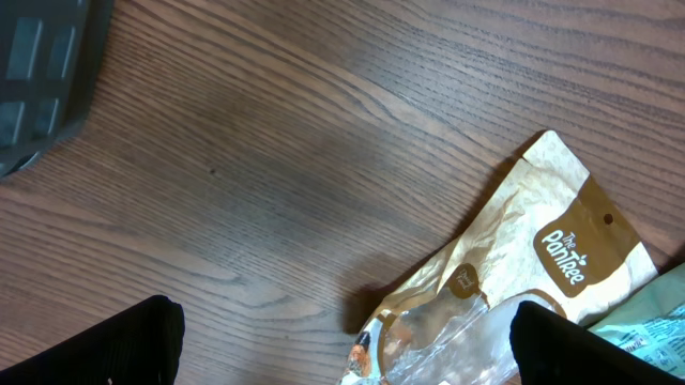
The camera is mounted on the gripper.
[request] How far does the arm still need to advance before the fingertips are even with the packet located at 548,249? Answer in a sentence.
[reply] Depth-wise, along the approach, the packet located at 548,249 lies in front of the fingers by 11.8 cm.
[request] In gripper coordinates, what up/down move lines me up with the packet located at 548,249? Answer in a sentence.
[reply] The TCP, moving up or down in the gripper frame to center on the packet located at 548,249, needs to go 6.2 cm down.
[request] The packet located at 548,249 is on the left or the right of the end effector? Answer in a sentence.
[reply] Horizontally, the packet located at 548,249 is offset from the gripper to the right.
